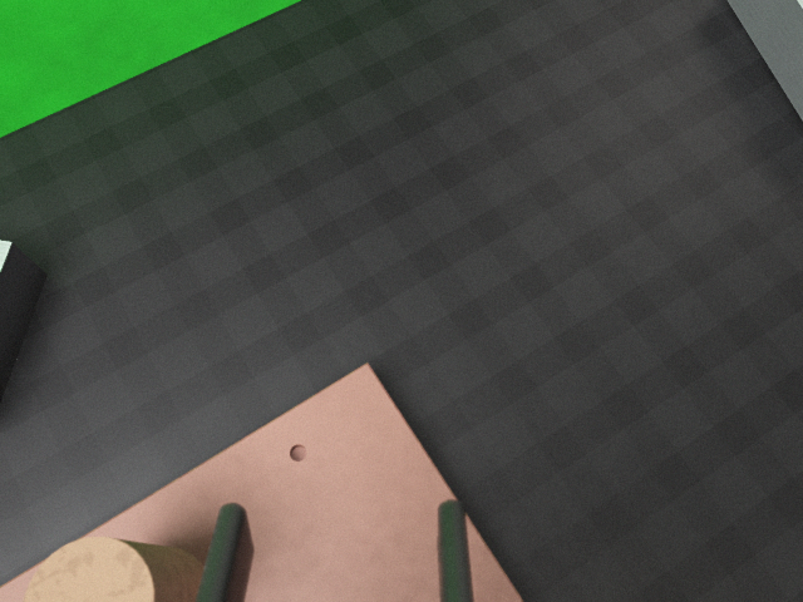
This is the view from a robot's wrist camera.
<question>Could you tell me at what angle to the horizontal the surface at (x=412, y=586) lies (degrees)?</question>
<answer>0 degrees</answer>
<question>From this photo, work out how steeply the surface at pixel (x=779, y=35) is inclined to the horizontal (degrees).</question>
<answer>90 degrees</answer>
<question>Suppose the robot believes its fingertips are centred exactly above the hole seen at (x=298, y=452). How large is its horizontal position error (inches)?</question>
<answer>1.0 in</answer>
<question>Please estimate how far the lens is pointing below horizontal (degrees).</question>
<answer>69 degrees</answer>
